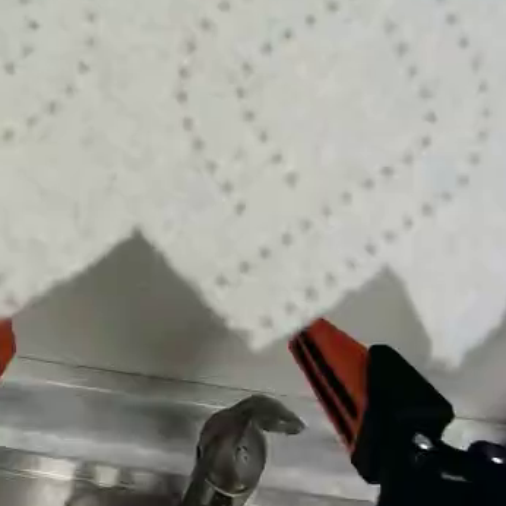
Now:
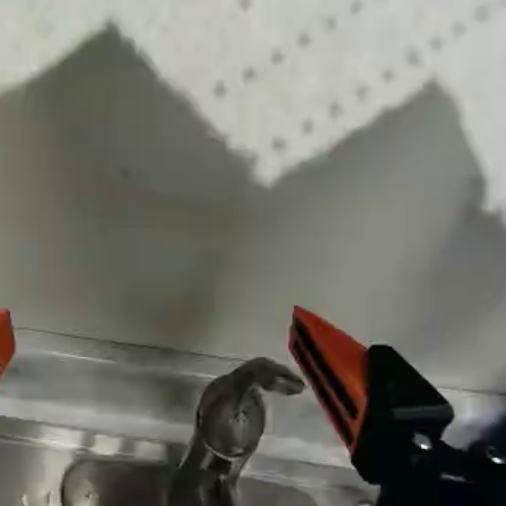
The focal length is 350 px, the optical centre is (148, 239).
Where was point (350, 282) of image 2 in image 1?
[347, 314]
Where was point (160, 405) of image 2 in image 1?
[160, 436]
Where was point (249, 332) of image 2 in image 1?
[249, 362]
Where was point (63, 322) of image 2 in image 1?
[64, 351]
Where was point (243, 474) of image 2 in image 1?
out of view
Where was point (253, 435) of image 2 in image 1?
[254, 471]
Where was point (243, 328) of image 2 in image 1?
[243, 358]
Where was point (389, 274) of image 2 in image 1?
[385, 306]
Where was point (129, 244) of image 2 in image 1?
[130, 277]
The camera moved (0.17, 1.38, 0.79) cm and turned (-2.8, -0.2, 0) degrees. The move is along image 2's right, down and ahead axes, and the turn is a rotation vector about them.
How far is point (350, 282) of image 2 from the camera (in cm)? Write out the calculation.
Same point in image 1: (347, 314)
Lens distortion: small
With the camera's turn undone = (347, 314) rotated by (2.8, 0.2, 0) degrees = (347, 296)
Disparity in y = 296 - 282 = 14 px
Pixels from centre = 296 - 239 = 57 px
Depth = (focal length * move down - pixels from centre * move ahead) / disparity = (350 * 1.38 - 57 * 0.79) / 14 = (483 - 45.03) / 14 = 437.97 / 14 = 31.3 cm
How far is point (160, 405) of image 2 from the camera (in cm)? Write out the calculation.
Same point in image 1: (160, 436)
Lens distortion: small
With the camera's turn undone = (160, 436) rotated by (2.8, 0.2, 0) degrees = (161, 414)
Disparity in y = 414 - 405 = 9 px, too small to triangulate
Depth: about 40.1 cm
